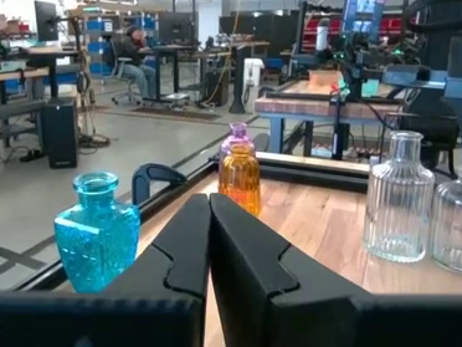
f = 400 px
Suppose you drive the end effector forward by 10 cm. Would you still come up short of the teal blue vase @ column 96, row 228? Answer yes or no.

Yes.

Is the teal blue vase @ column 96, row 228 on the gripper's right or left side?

Left.

